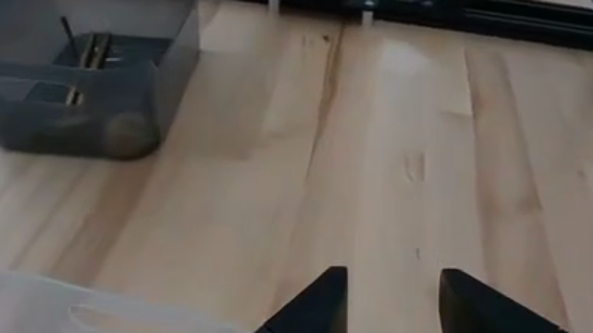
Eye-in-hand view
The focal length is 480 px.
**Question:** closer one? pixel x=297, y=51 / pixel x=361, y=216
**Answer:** Pixel x=361, y=216 is closer to the camera.

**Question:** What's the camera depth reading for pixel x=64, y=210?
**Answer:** Close to 34.5 centimetres.

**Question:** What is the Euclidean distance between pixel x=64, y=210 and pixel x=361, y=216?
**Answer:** 20.3 centimetres or so.

